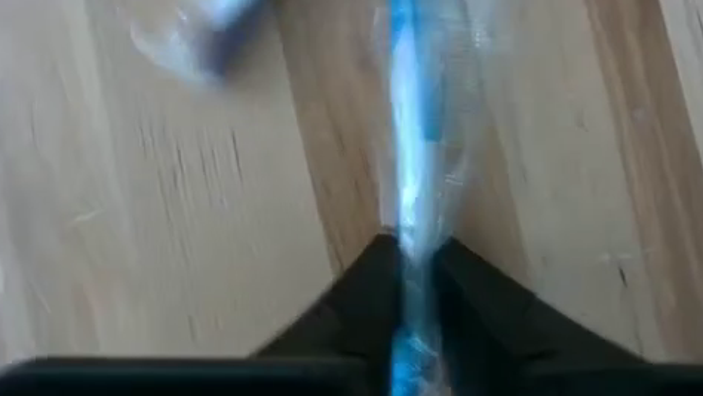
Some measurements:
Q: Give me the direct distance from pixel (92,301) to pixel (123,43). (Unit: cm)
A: 3.9
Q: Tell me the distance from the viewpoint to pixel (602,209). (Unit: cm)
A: 7.1
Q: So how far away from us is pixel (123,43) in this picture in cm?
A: 7.2
